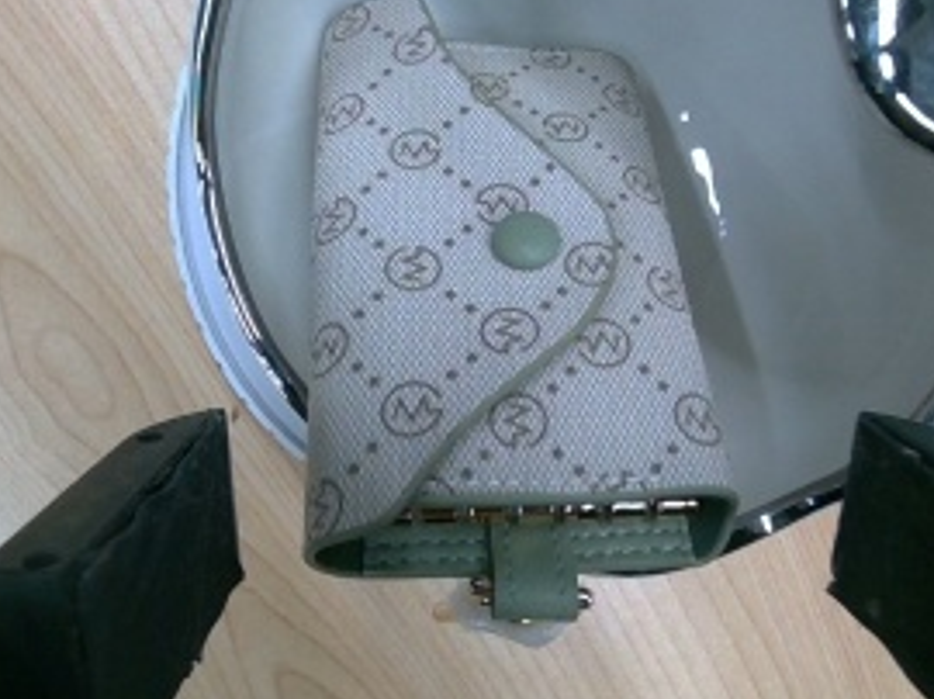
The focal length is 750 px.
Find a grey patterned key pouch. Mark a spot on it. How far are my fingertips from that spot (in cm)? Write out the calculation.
Where the fingertips would meet: pixel (528, 444), depth ≈ 11.2 cm
Grey patterned key pouch: pixel (517, 468), depth ≈ 10.4 cm
Ahead = object depth - fingertip depth = 10.4 - 11.2 = -0.8 cm
Right of the fingertips ≈ -0.2 cm
Down from the fingertips ≈ 0.3 cm
Distance = √(ahead² + right² + down²) = √((-0.8)² + (-0.2)² + 0.3²) = 0.9 cm
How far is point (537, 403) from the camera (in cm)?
10.7
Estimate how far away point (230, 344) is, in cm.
17.7
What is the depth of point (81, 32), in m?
0.172
